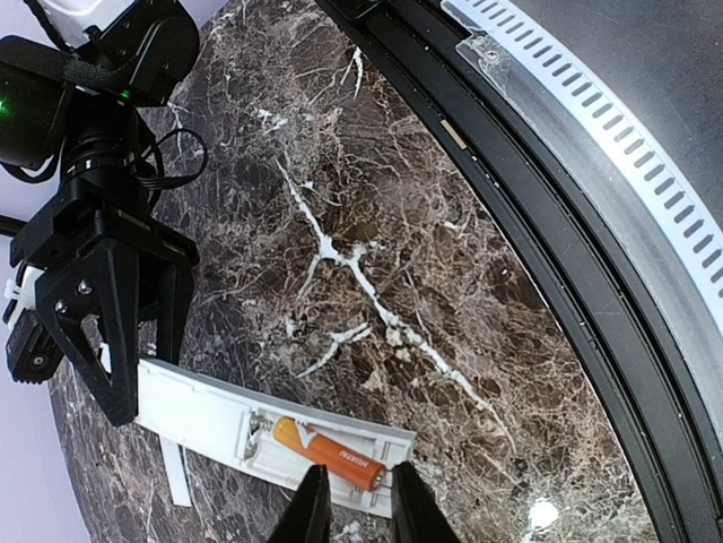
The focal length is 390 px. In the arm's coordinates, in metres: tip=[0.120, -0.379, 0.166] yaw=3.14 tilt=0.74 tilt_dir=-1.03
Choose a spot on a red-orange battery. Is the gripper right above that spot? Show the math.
Red-orange battery: pixel (353, 466)
Spot straight below the gripper: (398, 452)
Error right in the picture ≈ -0.012 m
Error up in the picture ≈ -0.003 m
Picture right, in the arm's axes = (cos(yaw), sin(yaw)) = (cos(3.14), sin(3.14)) = (-1.000, 0.002)
Picture up, in the arm's axes = (-sin(yaw), cos(yaw)) = (-0.002, -1.000)
Move = error right × picture right + error up × picture up = -0.012 × (-1.000, 0.002) + (-0.003) × (-0.002, -1.000) = (0.012, 0.003) m
Target = tip + move = (0.120, -0.379) + (0.012, 0.003) = (0.132, -0.376) m
Length of the move = √(0.012² + 0.003²) = 0.012 m
Lined up (within 0.02 m)? 0.012 < 0.02, so yes
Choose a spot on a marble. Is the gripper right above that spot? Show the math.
Marble: pixel (363, 291)
Spot straight below the gripper: (398, 452)
Error right in the picture ≈ -0.069 m
Error up in the picture ≈ 0.076 m
Picture right, in the arm's axes = (cos(yaw), sin(yaw)) = (cos(3.14), sin(3.14)) = (-1.000, 0.002)
Picture up, in the arm's axes = (-sin(yaw), cos(yaw)) = (-0.002, -1.000)
Move = error right × picture right + error up × picture up = -0.069 × (-1.000, 0.002) + 0.076 × (-0.002, -1.000) = (0.069, -0.076) m
Target = tip + move = (0.120, -0.379) + (0.069, -0.076) = (0.189, -0.455) m
Length of the move = √(0.069² + (-0.076)²) = 0.103 m
Lined up (within 0.02 m)? 0.103 ≥ 0.02, so no
